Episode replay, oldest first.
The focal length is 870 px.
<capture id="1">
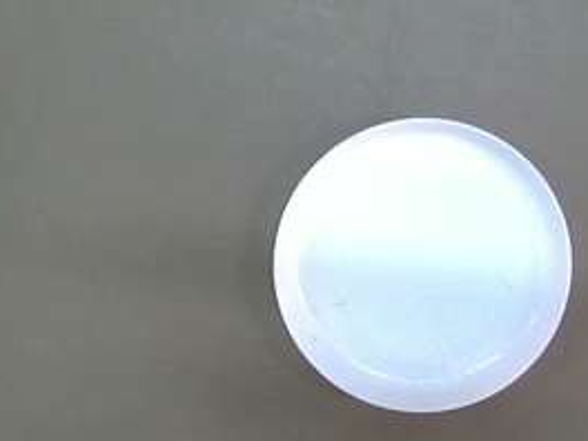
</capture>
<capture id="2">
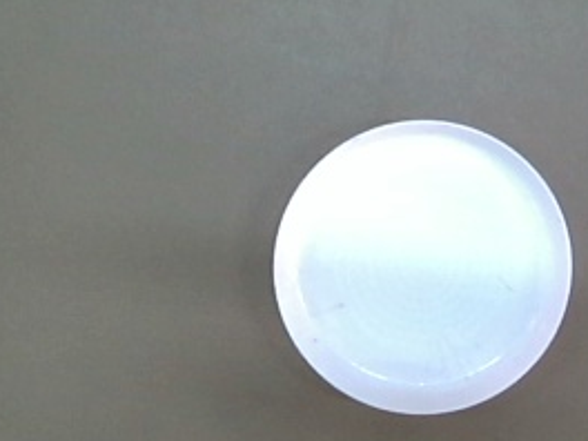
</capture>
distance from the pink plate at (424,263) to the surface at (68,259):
0.227 m
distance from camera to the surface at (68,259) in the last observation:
0.574 m
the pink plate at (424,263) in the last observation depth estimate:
0.541 m
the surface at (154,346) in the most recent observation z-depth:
0.573 m
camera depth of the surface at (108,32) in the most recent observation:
0.555 m
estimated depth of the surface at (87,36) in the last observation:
0.557 m
